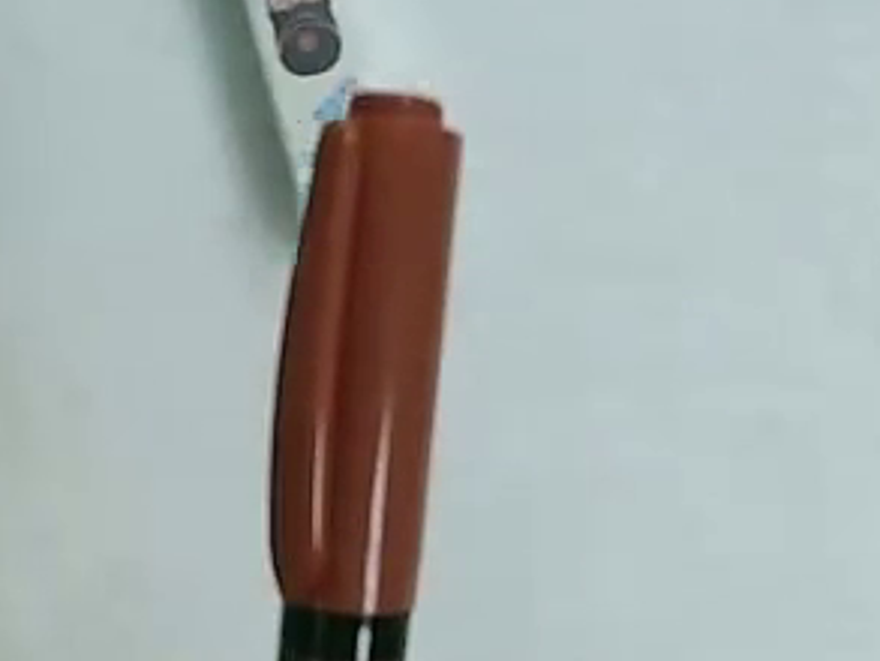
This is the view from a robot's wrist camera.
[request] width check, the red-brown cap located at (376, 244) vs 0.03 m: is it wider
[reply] No.
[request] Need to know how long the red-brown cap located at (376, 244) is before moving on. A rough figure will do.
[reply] 0.05 m.
